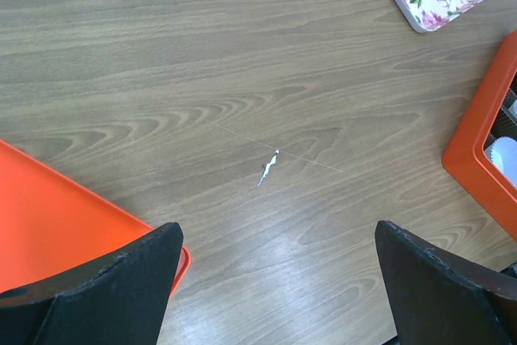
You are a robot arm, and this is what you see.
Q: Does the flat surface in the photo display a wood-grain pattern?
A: Yes, the surface displays a wood-grain pattern.
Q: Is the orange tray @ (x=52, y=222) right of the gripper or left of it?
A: left
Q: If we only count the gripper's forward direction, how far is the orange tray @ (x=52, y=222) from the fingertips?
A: 3.0 in
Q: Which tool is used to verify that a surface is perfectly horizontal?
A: A spirit level
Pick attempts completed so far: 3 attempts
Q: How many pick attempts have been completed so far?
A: 3 attempts
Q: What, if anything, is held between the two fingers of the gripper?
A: Nothing is held.
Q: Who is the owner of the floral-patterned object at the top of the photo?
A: The photo cannot tell.
